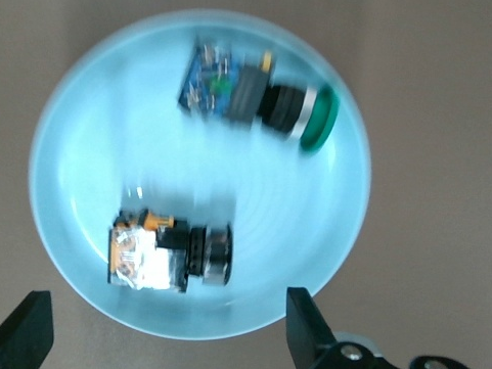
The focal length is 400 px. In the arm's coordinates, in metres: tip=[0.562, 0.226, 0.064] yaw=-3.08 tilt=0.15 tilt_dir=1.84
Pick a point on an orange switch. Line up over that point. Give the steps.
Orange switch: pixel (170, 255)
Where the gripper would land: (174, 241)
Gap right in the image ≈ -0.002 m
Gap up in the image ≈ -0.007 m
Image right, in the arm's axes = (cos(yaw), sin(yaw)) = (cos(-3.08), sin(-3.08)) = (-0.998, -0.062)
Image up, in the arm's axes = (-sin(yaw), cos(yaw)) = (0.062, -0.998)
Move = gap right × image right + gap up × image up = -0.002 × (-0.998, -0.062) + (-0.007) × (0.062, -0.998) = (0.002, 0.007) m
Target = tip + move = (0.562, 0.226) + (0.002, 0.007) = (0.564, 0.233) m
Distance to move = √(0.002² + 0.007²) = 0.007 m
Lined up before the move (within 0.02 m)? 0.007 < 0.02, so yes
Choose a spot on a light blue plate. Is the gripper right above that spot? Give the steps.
Light blue plate: pixel (71, 165)
Where the gripper would land: (174, 241)
Gap right in the image ≈ -0.059 m
Gap up in the image ≈ 0.038 m
Image right, in the arm's axes = (cos(yaw), sin(yaw)) = (cos(-3.08), sin(-3.08)) = (-0.998, -0.062)
Image up, in the arm's axes = (-sin(yaw), cos(yaw)) = (0.062, -0.998)
Move = gap right × image right + gap up × image up = -0.059 × (-0.998, -0.062) + 0.038 × (0.062, -0.998) = (0.061, -0.034) m
Target = tip + move = (0.562, 0.226) + (0.061, -0.034) = (0.623, 0.192) m
Distance to move = √(0.061² + (-0.034)²) = 0.070 m
Lined up (within 0.02 m)? 0.070 ≥ 0.02, so no
